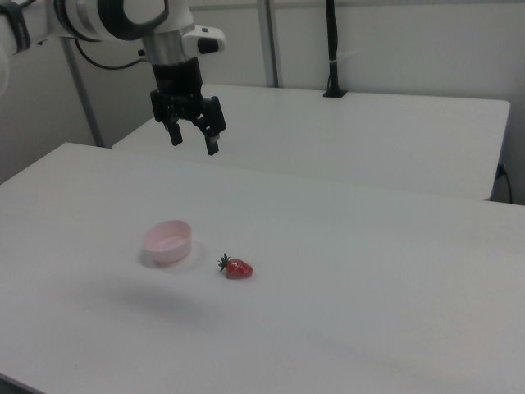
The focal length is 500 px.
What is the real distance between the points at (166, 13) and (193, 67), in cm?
10.3
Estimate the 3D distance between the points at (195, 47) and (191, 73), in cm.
4.5
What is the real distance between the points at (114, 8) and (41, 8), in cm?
12.2
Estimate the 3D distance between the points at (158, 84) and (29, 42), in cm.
20.1
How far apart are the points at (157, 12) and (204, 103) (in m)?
0.162
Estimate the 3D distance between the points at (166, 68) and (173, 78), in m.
0.021
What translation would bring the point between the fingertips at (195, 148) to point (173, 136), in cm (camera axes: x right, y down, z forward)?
-4.2, -2.2, 0.9
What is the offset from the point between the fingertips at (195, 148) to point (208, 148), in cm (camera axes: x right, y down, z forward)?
2.8, 0.5, -4.0
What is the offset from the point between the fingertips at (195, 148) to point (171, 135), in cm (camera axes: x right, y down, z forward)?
-4.6, -2.5, 0.6
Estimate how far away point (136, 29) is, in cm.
68.6
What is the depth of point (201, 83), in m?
0.833
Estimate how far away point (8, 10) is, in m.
0.657
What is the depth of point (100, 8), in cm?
65.5
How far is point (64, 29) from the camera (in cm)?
72.4
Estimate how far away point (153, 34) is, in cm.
75.4
